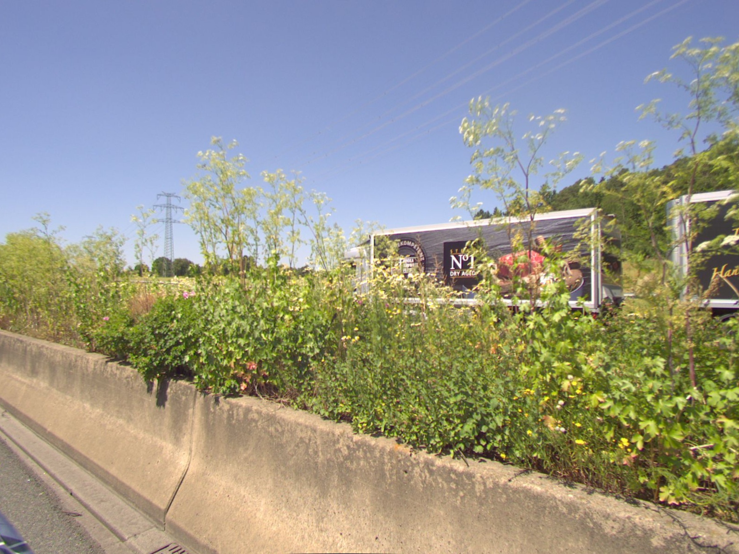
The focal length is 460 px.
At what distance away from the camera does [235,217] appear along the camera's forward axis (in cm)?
333

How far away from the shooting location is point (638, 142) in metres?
1.80

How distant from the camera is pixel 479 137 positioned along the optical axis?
2651 mm

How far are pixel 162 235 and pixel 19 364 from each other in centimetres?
338

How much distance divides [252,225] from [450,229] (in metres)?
12.6

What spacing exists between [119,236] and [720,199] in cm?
795

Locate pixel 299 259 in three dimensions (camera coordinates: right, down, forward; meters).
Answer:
(-0.52, -0.12, 3.35)

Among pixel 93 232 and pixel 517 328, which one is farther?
pixel 93 232

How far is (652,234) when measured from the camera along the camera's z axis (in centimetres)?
177

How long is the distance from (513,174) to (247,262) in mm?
2104

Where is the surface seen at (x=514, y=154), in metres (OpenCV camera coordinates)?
(0.74, -0.61, 2.40)

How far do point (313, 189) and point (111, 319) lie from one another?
84.9 inches

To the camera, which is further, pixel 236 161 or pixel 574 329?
pixel 236 161

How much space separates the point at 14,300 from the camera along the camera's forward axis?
749cm

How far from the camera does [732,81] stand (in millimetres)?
1956

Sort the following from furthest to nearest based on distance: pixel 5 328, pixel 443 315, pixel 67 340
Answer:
pixel 5 328, pixel 67 340, pixel 443 315

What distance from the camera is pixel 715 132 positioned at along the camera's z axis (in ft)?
6.82

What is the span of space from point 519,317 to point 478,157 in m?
1.09

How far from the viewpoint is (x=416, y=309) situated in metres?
2.78

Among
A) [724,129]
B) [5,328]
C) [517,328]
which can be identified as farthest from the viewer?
[5,328]

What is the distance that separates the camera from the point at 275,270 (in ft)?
11.6

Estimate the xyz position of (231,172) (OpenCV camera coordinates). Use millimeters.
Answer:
(-1005, -737, 3300)

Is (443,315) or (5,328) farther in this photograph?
(5,328)
